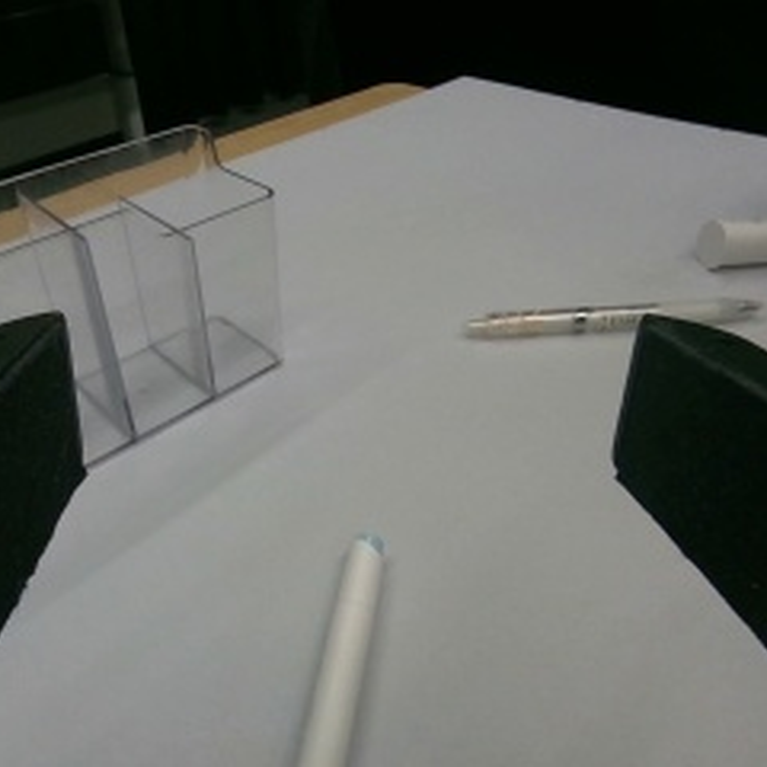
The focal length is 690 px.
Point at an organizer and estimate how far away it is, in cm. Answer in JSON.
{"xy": [123, 241], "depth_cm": 24.3}
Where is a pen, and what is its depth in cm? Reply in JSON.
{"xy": [621, 317], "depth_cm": 33.8}
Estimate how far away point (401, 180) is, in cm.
50.6
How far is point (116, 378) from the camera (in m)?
0.272
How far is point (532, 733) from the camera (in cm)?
18.9
